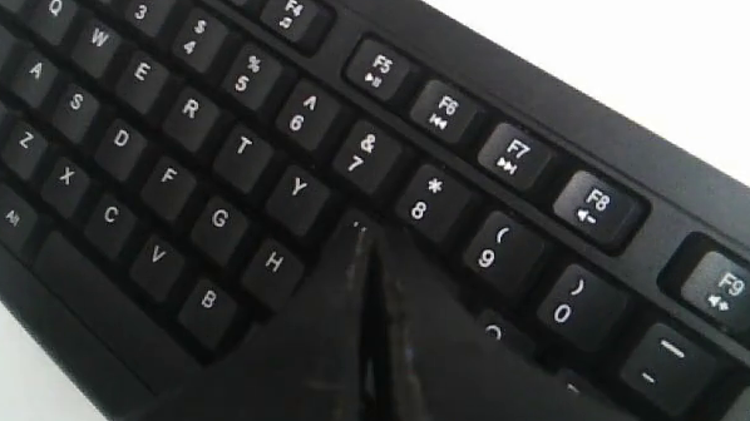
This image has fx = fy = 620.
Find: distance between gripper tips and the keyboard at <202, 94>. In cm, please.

7.9 cm

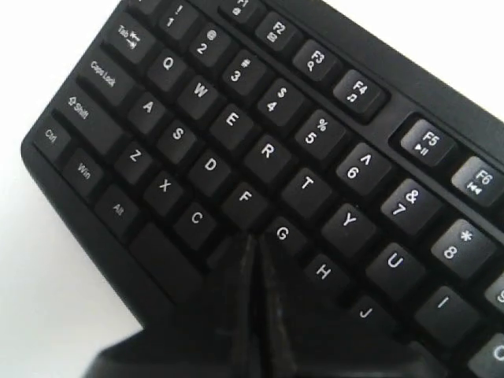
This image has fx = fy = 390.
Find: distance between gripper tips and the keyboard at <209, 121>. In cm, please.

6.7 cm

